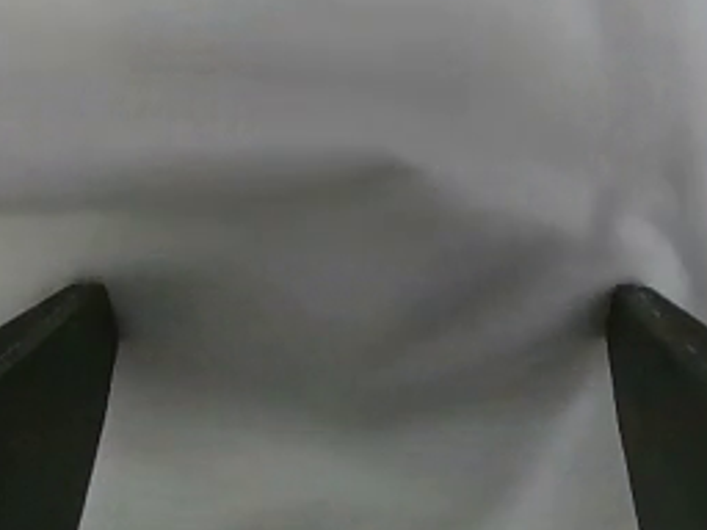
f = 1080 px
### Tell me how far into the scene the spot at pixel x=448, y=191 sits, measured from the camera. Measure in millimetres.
142

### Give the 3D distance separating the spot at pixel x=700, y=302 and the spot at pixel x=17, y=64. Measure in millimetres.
99

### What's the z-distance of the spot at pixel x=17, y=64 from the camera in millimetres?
135

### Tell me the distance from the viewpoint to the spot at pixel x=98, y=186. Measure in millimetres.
141

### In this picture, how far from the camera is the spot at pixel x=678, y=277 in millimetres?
154

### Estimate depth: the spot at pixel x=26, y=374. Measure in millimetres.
121

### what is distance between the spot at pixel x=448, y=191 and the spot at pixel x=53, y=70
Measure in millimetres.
53

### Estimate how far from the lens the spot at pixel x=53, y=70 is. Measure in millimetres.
136

